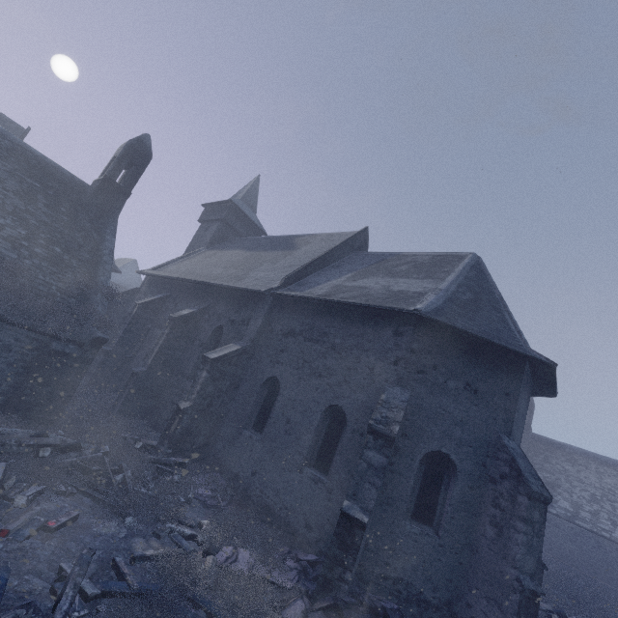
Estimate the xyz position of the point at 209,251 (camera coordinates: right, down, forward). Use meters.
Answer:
(-7.44, -4.28, 23.02)

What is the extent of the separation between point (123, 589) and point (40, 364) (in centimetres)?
705

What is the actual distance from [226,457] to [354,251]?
11.5 metres

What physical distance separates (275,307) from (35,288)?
7904mm

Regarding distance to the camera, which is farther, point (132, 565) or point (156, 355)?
point (156, 355)

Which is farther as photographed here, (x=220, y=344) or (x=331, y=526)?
(x=220, y=344)

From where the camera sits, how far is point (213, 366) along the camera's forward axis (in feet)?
36.6

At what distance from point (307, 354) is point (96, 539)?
6892 mm

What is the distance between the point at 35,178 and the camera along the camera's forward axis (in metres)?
12.4

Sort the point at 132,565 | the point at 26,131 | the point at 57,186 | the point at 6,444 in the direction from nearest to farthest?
the point at 132,565
the point at 6,444
the point at 57,186
the point at 26,131

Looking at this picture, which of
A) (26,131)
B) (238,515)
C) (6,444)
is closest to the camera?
(6,444)

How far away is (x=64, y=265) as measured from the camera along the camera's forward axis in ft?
36.6

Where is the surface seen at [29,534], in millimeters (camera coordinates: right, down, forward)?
(-4895, 3948, 5410)

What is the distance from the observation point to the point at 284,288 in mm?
13109

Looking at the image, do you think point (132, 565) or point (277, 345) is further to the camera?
point (277, 345)

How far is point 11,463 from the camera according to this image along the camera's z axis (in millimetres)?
7012

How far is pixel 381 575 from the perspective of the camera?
7422mm

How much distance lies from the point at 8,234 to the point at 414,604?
1576 cm

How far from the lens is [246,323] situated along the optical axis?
12844mm

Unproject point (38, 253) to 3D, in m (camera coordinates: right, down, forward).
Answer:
(-9.26, -1.90, 10.56)

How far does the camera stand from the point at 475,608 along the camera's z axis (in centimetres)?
700

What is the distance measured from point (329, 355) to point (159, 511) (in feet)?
20.1

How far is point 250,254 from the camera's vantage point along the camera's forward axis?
19.1m
